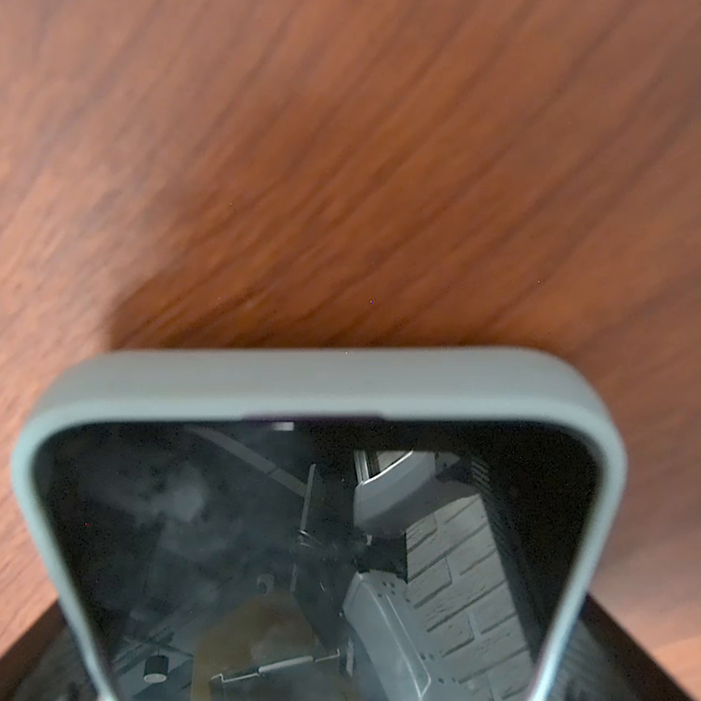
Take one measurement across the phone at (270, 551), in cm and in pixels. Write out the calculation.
Real size ≈ 7.2 cm
Edges: (40, 551), (600, 551)
Size in the image = 600 - 40 = 560 px
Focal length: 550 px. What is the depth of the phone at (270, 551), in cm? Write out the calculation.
Distance = focal length * real size / size in the image = 550 * 7.2 / 560 = 7.1 cm
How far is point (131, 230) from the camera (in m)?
0.070
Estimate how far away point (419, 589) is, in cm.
7.3
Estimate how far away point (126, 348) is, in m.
0.079
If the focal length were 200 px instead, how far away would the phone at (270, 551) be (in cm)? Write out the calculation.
Distance = focal length * real size / size in the image = 200 * 7.2 / 560 = 2.6 cm
